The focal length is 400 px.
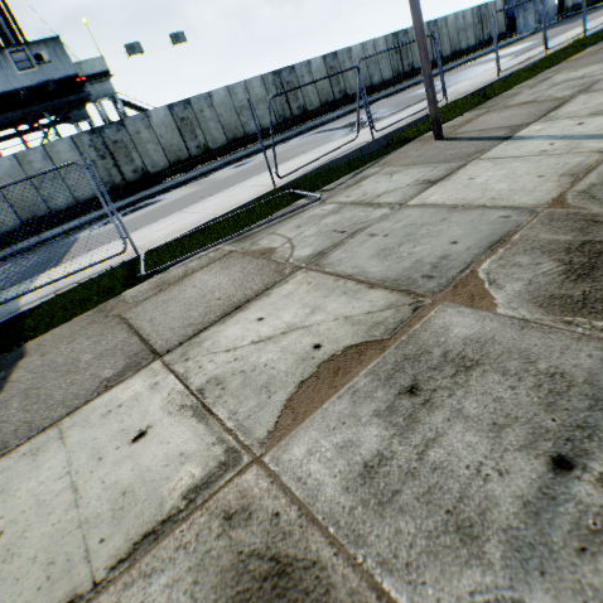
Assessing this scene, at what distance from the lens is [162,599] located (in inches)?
83.1

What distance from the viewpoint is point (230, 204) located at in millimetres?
10257

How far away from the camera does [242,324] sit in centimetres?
436

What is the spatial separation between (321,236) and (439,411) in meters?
3.87

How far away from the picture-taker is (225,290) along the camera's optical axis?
536 centimetres

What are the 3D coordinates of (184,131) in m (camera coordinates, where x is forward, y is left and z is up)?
(21.64, 6.27, 9.20)

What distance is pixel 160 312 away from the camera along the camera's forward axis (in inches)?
215

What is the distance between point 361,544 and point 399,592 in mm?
267

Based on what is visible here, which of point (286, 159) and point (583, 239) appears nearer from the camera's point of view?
point (583, 239)

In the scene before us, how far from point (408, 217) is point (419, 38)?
5066mm

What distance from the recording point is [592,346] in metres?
2.49

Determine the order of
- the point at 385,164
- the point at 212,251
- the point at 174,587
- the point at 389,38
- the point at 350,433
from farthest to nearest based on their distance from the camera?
1. the point at 389,38
2. the point at 385,164
3. the point at 212,251
4. the point at 350,433
5. the point at 174,587

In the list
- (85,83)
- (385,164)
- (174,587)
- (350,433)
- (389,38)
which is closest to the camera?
(174,587)

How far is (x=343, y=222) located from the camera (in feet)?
20.2

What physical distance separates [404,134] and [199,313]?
340 inches

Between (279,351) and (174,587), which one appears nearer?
(174,587)

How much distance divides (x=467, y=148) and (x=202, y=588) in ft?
25.9

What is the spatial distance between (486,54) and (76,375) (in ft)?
119

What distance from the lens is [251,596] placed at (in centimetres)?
197

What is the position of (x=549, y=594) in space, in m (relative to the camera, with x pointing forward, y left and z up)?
(1.57, -0.96, -1.12)

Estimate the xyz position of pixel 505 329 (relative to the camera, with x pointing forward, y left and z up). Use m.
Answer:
(2.89, -1.49, -0.20)

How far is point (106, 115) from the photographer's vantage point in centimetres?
2374

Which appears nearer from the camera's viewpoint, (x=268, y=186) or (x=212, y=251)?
(x=212, y=251)
